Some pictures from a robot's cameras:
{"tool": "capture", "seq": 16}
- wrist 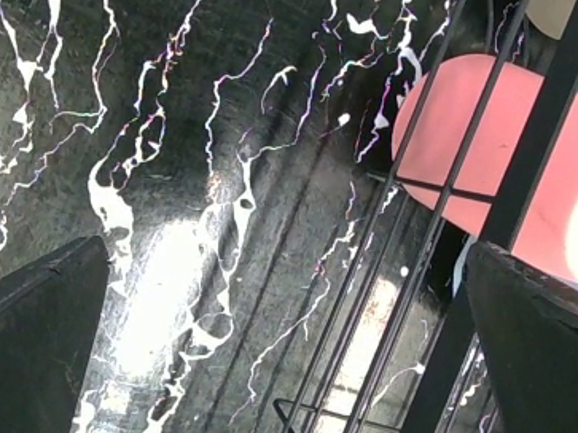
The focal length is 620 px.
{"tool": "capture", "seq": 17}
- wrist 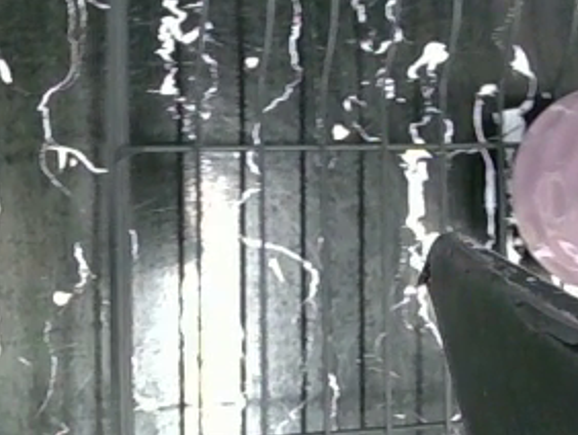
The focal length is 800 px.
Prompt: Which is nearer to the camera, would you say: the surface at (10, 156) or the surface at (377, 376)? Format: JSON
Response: {"result": "surface at (10, 156)"}

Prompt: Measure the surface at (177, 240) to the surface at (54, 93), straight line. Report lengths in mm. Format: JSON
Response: {"result_mm": 79}

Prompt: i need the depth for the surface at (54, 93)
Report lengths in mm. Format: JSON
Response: {"result_mm": 317}

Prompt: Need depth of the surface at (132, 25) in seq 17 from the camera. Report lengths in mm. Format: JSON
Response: {"result_mm": 322}

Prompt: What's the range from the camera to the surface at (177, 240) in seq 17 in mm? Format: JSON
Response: {"result_mm": 334}

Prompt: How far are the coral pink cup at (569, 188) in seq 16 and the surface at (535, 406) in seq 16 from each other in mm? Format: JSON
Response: {"result_mm": 109}

